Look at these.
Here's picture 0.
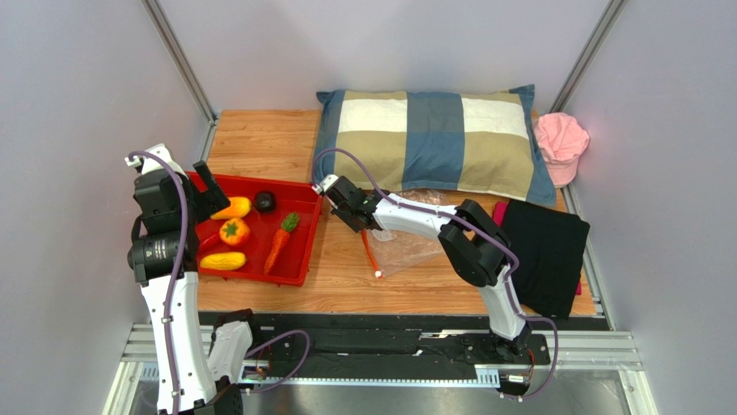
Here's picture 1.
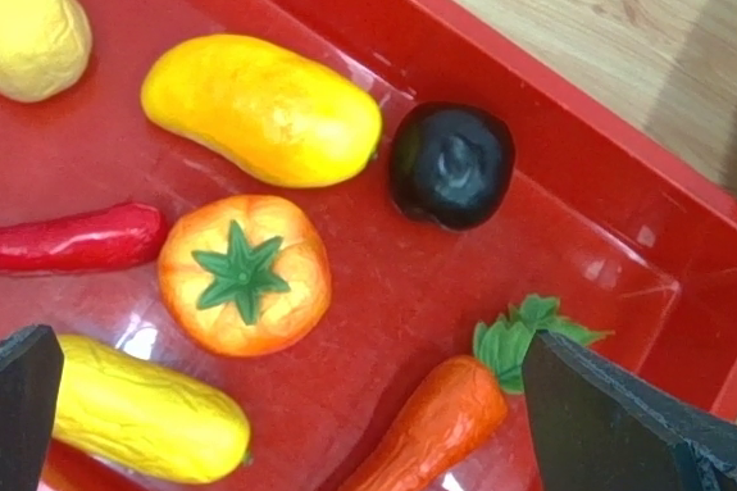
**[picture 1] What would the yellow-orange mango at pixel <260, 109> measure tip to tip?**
0.113 metres end to end.

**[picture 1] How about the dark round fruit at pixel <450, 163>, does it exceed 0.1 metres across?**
no

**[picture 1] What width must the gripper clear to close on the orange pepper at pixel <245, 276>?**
Approximately 0.076 metres.

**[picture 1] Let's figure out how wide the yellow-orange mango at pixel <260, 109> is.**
Roughly 0.062 metres.

